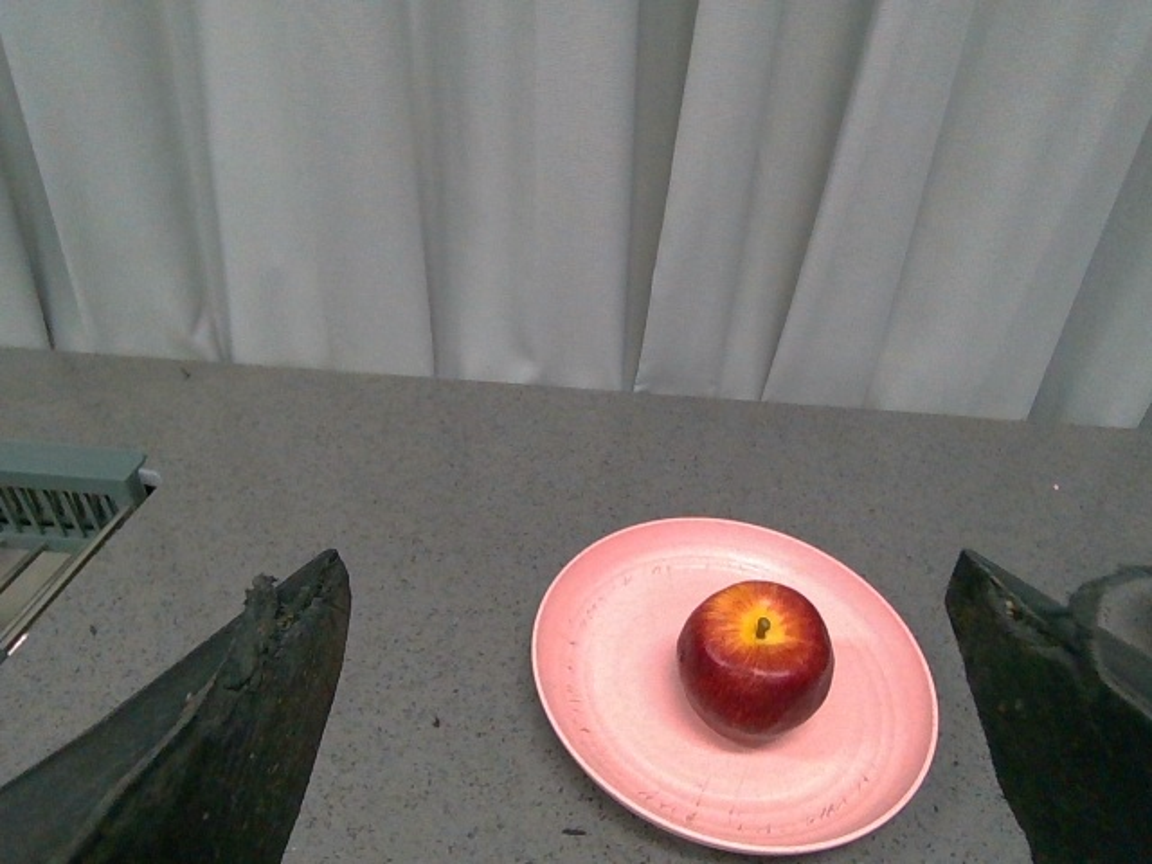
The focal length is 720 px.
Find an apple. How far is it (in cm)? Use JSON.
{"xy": [756, 659], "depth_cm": 35.4}
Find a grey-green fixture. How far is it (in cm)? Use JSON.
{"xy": [63, 504], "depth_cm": 58.2}
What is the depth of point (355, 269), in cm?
67.0
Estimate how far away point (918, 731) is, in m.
0.38
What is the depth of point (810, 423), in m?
0.69
